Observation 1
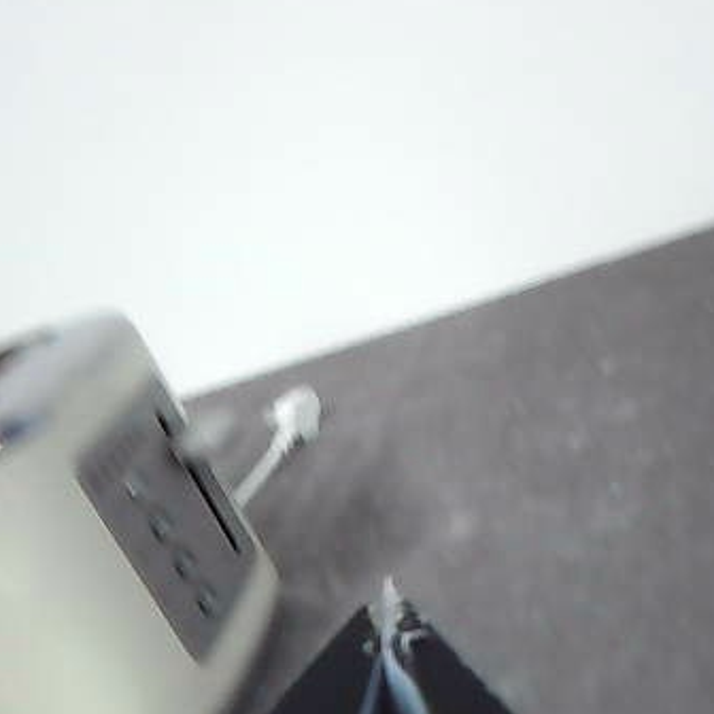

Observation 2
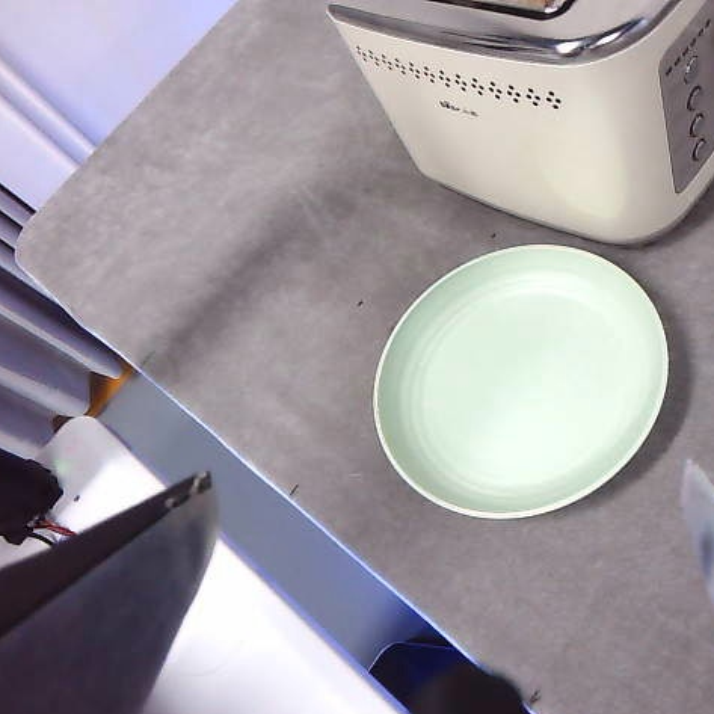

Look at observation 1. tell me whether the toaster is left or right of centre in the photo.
left
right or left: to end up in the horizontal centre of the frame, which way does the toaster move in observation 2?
left
